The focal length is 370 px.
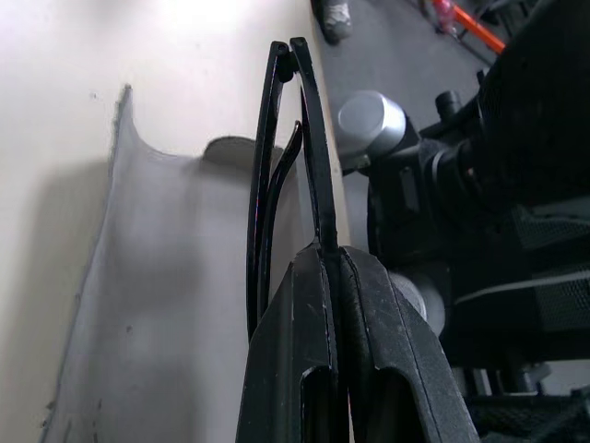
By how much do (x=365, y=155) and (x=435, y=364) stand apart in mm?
412

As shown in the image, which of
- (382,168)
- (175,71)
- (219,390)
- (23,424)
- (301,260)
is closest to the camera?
(301,260)

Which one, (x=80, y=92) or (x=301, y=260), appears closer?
(x=301, y=260)

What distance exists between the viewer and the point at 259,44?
9.84 inches

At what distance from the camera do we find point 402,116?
0.46 m

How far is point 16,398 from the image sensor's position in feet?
0.43

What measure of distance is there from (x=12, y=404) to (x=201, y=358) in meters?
0.07

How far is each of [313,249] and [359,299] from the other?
0.075ft

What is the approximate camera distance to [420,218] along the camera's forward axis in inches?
15.23

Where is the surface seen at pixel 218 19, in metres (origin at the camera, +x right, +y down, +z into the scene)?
(-0.051, -0.137, 0.240)

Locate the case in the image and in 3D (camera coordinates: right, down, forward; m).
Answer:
(139,278), at (-0.071, 0.025, 0.164)

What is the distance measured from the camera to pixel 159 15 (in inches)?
8.61

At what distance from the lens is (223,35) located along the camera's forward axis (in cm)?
23.7

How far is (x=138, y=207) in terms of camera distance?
0.573ft

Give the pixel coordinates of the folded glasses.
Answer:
(277, 157)

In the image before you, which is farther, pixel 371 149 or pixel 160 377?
pixel 371 149

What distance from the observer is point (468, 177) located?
1.134 ft

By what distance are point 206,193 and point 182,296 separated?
0.06 meters

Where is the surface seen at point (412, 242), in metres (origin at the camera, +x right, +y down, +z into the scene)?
(0.129, 0.020, 0.402)
